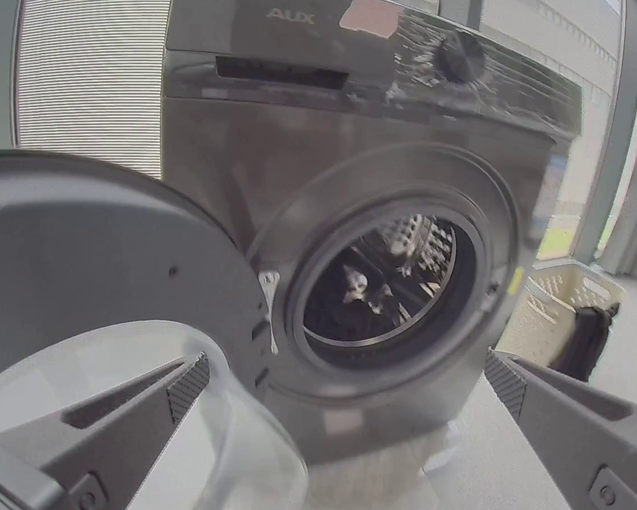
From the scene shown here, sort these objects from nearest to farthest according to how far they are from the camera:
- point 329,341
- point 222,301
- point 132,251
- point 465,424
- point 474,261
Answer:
point 132,251 < point 222,301 < point 474,261 < point 329,341 < point 465,424

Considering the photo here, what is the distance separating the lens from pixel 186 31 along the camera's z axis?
0.617 feet

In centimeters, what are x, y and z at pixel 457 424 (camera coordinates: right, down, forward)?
(36.6, 47.6, 71.1)

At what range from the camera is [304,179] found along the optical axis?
0.286 m

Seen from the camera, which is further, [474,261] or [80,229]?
[474,261]

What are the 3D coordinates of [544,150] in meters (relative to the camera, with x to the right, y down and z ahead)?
(0.334, -0.145, 0.343)

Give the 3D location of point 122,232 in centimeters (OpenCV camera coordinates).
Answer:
(-9.1, -0.8, 12.3)

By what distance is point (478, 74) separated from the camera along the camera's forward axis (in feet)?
0.861

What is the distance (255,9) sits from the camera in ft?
0.638

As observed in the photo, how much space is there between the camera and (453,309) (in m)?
0.497

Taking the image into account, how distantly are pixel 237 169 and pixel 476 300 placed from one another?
0.428 metres

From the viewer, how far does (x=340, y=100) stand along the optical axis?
0.822 feet

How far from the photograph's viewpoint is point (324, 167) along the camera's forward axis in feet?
0.934

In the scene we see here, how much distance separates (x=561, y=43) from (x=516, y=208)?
4.146ft

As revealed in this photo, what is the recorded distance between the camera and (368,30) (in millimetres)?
222

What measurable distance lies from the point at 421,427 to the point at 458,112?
0.677 metres

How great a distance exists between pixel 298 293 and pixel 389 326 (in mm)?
300

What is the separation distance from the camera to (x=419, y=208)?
341 mm

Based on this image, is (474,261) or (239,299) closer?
(239,299)

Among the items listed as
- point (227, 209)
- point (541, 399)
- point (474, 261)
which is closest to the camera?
point (541, 399)

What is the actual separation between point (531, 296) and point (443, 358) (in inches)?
17.37

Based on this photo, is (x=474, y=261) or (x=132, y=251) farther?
(x=474, y=261)

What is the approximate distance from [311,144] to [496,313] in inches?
18.08
